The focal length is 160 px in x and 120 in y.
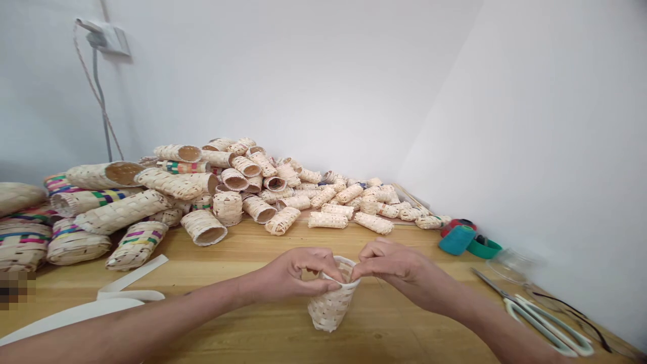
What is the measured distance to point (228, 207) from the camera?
15.33 inches

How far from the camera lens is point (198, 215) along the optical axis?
36.9cm

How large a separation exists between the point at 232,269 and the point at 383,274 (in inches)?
10.80

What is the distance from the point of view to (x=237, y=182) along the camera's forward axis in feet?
1.698

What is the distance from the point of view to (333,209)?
531 millimetres

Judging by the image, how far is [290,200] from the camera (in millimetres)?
520

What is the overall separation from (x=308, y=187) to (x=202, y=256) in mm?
435

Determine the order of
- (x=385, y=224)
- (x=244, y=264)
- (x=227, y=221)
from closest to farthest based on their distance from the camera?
(x=244, y=264)
(x=227, y=221)
(x=385, y=224)

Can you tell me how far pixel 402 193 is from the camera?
740 millimetres

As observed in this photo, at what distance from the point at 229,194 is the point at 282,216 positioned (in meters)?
0.154

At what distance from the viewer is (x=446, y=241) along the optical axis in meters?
0.437

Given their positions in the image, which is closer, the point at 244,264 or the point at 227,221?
the point at 244,264

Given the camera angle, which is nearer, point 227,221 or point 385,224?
point 227,221

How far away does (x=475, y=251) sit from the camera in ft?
1.494

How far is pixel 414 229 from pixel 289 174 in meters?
0.517

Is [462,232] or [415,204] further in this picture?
[415,204]

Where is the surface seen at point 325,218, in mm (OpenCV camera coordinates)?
(13, 137, 458)

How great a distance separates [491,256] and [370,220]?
34.6cm

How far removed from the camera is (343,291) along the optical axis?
0.201m

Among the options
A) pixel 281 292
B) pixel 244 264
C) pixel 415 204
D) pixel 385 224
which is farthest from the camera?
pixel 415 204

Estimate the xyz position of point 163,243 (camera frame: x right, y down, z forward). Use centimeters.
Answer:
(-34.0, 17.4, 34.4)

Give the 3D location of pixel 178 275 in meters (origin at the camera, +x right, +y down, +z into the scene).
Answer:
(-0.254, 0.218, 0.284)

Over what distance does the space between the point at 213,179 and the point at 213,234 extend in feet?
0.679
